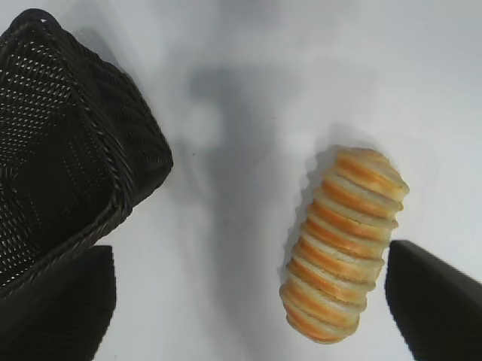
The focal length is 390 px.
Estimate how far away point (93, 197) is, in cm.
38.8
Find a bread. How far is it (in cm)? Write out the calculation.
Position in the image: (342, 244)
Edge pixels: (308, 337), (376, 151)
Size in the image = sqrt((376 - 308)**2 + (337 - 151)**2) = 198 px
Real size ~ 13.9 cm
Depth = focal length * real size / size in the image = 390 * 13.9 / 198 = 27.4 cm
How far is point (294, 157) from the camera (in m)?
0.318
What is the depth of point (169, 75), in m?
0.365
